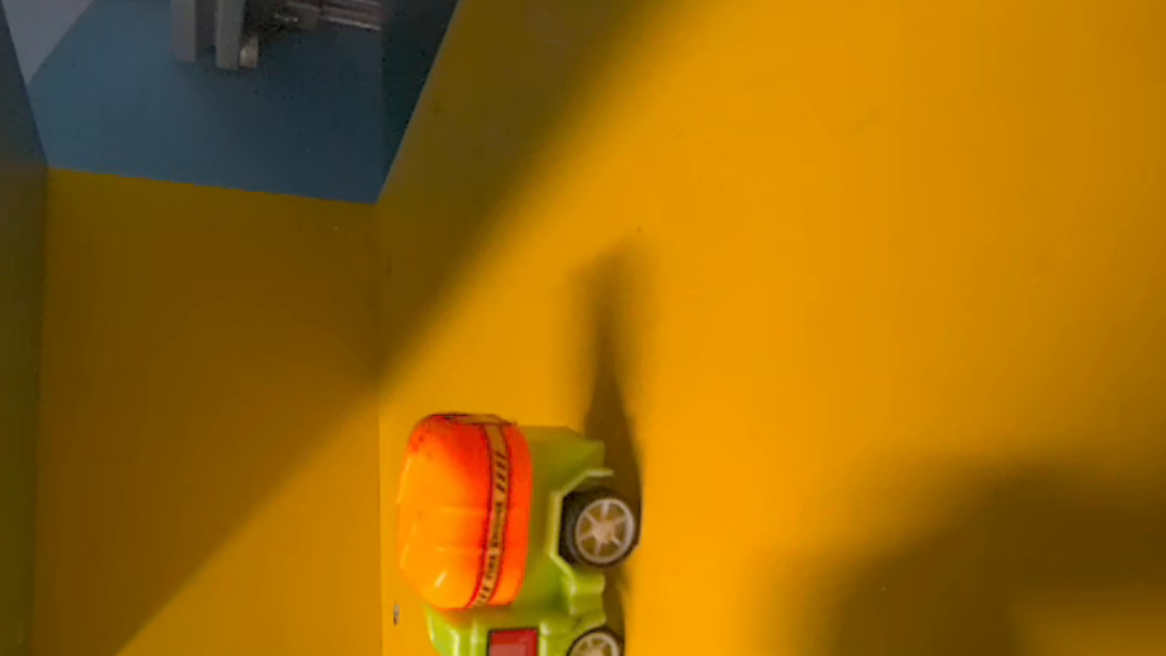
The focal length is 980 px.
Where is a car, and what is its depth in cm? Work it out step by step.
Location: (518, 517)
Edge pixels: (398, 551), (605, 576)
Apparent size = √((605 - 398)² + (576 - 551)²) = 209 px
True size ≈ 3.5 cm
Depth = focal length · true size / apparent size = 980 · 3.5 / 209 = 16.4 cm
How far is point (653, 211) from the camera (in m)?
0.162
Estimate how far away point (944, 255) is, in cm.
9.5
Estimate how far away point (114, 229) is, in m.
0.374
